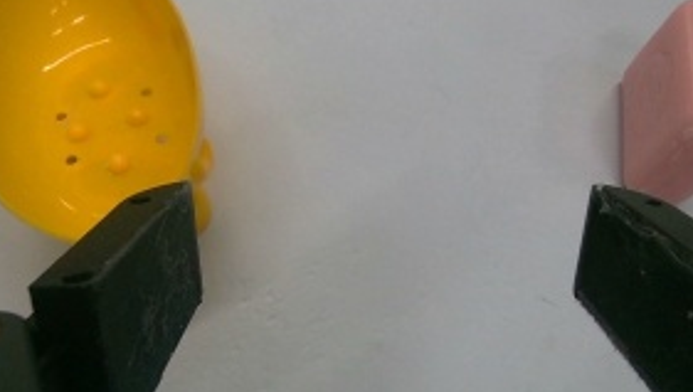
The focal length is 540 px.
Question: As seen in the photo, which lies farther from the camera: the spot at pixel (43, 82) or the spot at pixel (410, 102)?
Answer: the spot at pixel (410, 102)

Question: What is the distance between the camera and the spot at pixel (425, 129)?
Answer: 24.4 centimeters

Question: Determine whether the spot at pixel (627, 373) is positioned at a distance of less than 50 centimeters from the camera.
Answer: yes

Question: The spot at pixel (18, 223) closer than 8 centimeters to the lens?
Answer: no

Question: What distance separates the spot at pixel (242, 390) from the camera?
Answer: 17.9 centimeters

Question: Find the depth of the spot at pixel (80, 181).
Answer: 18.8 centimeters

